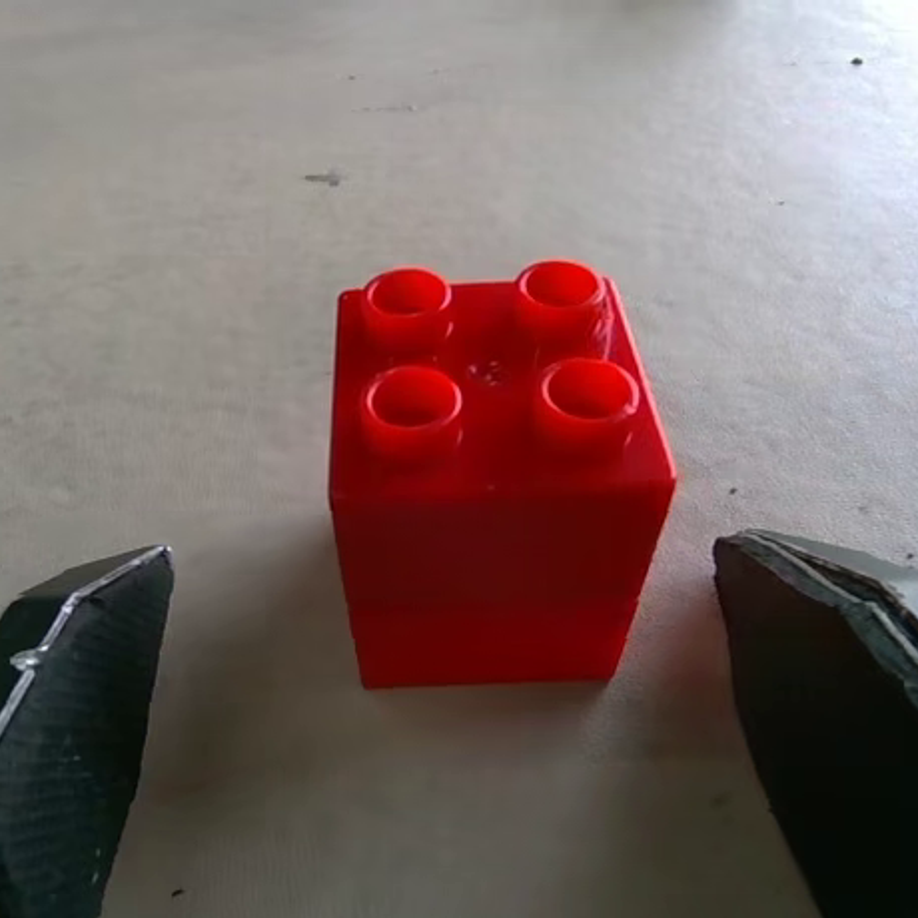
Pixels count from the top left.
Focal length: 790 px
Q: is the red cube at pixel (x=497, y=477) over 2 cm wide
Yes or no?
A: yes
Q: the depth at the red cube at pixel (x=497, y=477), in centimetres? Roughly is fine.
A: approx. 8 cm
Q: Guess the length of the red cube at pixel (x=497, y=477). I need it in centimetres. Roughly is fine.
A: approx. 5 cm
